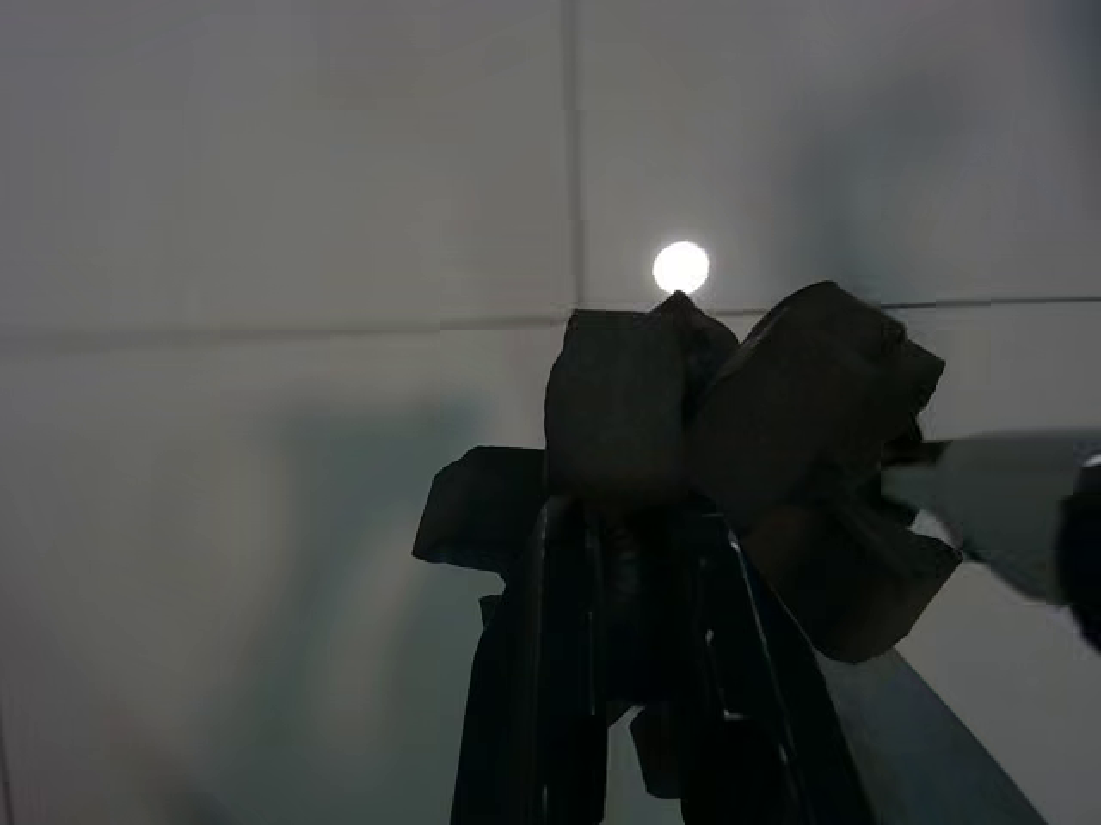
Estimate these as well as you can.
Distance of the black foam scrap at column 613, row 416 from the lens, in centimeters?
Its depth is about 10.6 cm.
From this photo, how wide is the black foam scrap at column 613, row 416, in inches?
That'd be about 0.8 in.
